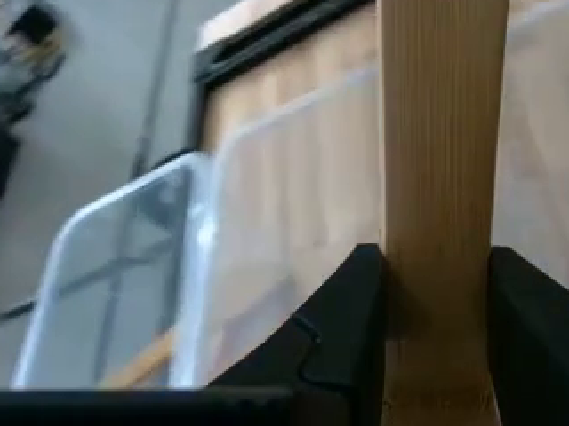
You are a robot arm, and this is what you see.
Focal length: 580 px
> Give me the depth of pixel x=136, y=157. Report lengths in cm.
271.0 cm
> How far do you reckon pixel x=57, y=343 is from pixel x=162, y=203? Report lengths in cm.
15.2 cm
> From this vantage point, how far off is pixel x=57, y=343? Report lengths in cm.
55.2 cm
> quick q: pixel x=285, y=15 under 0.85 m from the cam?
yes
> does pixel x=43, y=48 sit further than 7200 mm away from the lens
no
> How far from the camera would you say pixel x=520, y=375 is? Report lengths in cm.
8.0 cm
